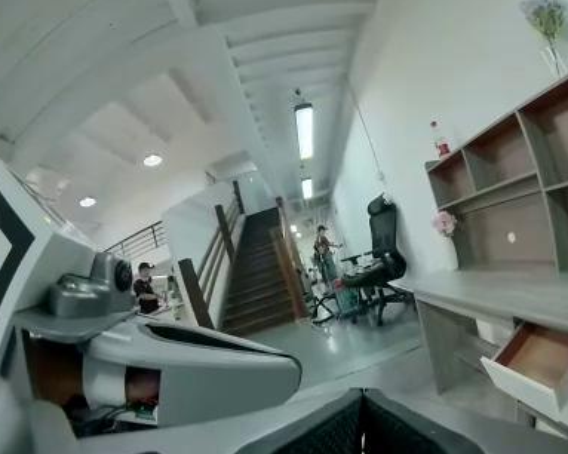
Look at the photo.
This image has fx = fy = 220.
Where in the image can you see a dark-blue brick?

I can't answer that: there isn't a dark-blue brick in the photo.

